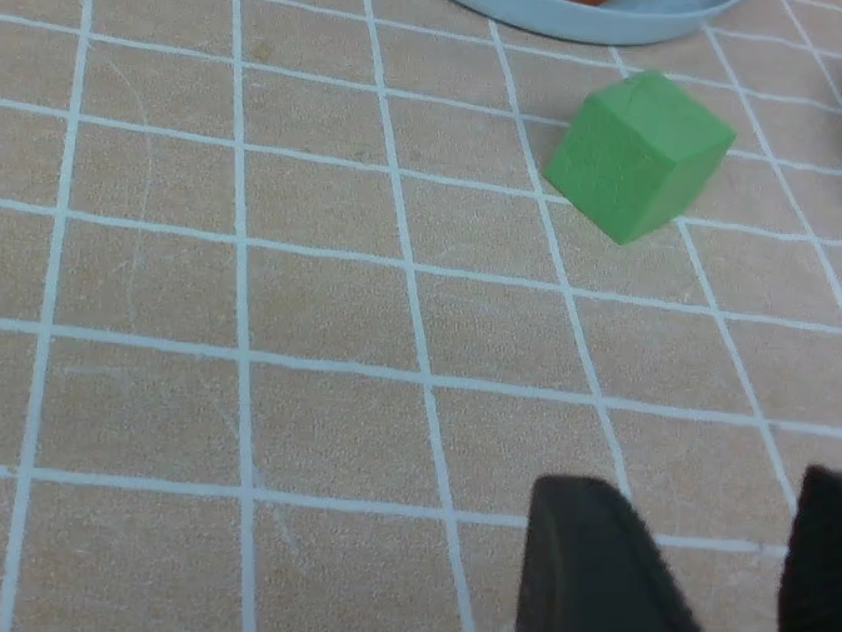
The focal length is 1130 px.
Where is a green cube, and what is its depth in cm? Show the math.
Location: (643, 145)
Opposite edges: (587, 217), (683, 93)
Size in the image = sqrt((683 - 587)**2 + (217 - 93)**2) = 157 px
Physical size ~ 4.6 cm
Distance from the camera = focal length * physical size / size in the image = 1130 * 4.6 / 157 = 33.1 cm
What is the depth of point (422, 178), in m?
0.340
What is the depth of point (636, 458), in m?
0.284
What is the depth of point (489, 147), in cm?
35.9
